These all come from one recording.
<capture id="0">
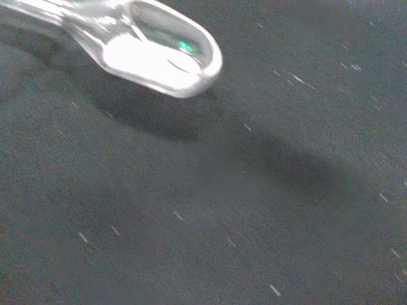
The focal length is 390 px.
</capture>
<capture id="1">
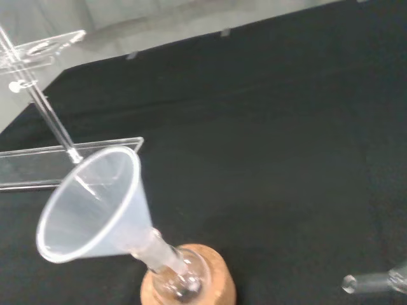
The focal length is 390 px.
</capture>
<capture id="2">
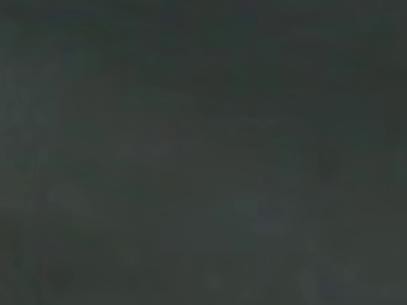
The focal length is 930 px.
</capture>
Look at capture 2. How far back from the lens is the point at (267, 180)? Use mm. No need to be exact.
473 millimetres.

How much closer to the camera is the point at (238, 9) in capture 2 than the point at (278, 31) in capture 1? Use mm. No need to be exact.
162 millimetres.

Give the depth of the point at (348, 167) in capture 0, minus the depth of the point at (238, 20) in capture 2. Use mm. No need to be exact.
-473 millimetres.

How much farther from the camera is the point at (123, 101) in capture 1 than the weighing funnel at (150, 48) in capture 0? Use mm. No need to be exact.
603 millimetres.

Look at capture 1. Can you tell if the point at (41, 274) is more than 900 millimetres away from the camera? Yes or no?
No.

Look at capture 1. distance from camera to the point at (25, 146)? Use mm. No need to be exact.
747 millimetres.

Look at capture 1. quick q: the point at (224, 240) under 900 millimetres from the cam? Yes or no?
Yes.

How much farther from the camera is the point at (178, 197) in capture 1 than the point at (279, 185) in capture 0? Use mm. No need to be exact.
328 millimetres.

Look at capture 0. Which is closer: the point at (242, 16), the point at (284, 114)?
The point at (284, 114).

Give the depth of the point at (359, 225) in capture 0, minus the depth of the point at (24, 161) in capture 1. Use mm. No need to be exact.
-542 millimetres.

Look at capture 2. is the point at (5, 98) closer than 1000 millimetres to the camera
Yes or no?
Yes.

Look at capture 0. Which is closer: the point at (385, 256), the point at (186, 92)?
The point at (385, 256).

